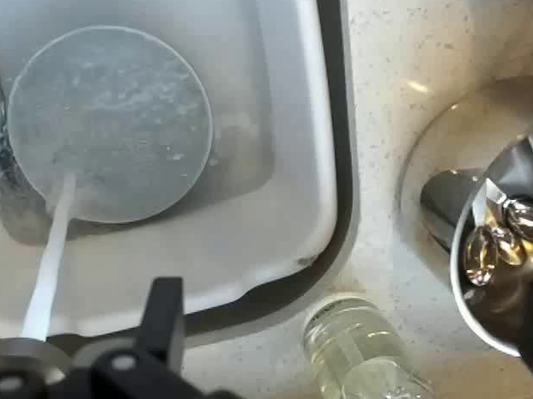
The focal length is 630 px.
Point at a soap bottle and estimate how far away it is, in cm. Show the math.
Location: (366, 372)
Opposite edges: (321, 398), (408, 358)
Size in the image = √((408 − 321)² + (398 − 358)²) = 96 px
Physical size ≈ 6.5 cm
Distance from the camera = focal length × physical size ÷ size in the image = 630 × 6.5 ÷ 96 = 42.7 cm
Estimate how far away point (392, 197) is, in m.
0.469
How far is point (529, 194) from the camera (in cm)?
47.3
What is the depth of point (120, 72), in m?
0.549
